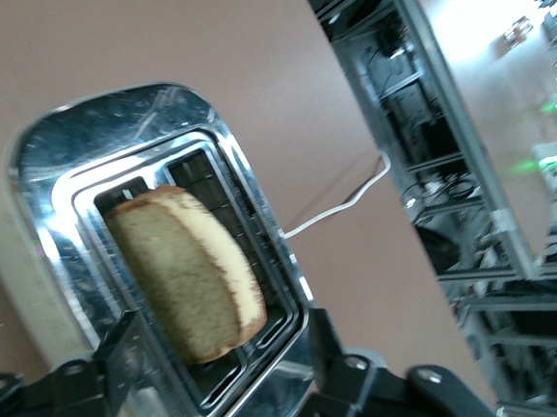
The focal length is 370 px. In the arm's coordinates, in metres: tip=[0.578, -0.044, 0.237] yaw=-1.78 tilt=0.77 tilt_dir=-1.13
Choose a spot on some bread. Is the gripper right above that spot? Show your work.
Bread: pixel (188, 281)
Where the gripper would land: (166, 321)
Error right in the picture ≈ 0.001 m
Error up in the picture ≈ 0.021 m
Picture right, in the arm's axes = (cos(yaw), sin(yaw)) = (cos(-1.78), sin(-1.78)) = (-0.208, -0.978)
Picture up, in the arm's axes = (-sin(yaw), cos(yaw)) = (0.978, -0.208)
Move = error right × picture right + error up × picture up = 0.001 × (-0.208, -0.978) + 0.021 × (0.978, -0.208) = (0.020, -0.005) m
New position = tip + move = (0.578, -0.044) + (0.020, -0.005) = (0.598, -0.049) m
Length of the move = √(0.020² + (-0.005)²) = 0.021 m
Lined up (within 0.02 m)? 0.021 ≥ 0.02, so no
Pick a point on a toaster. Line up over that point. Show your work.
Toaster: pixel (85, 147)
Where the gripper would land: (166, 321)
Error right in the picture ≈ -0.053 m
Error up in the picture ≈ 0.094 m
Picture right, in the arm's axes = (cos(yaw), sin(yaw)) = (cos(-1.78), sin(-1.78)) = (-0.208, -0.978)
Picture up, in the arm's axes = (-sin(yaw), cos(yaw)) = (0.978, -0.208)
Move = error right × picture right + error up × picture up = -0.053 × (-0.208, -0.978) + 0.094 × (0.978, -0.208) = (0.103, 0.032) m
New position = tip + move = (0.578, -0.044) + (0.103, 0.032) = (0.681, -0.012) m
Length of the move = √(0.103² + 0.032²) = 0.108 m
Lined up to begin with (within 0.02 m)? 0.108 ≥ 0.02, so no
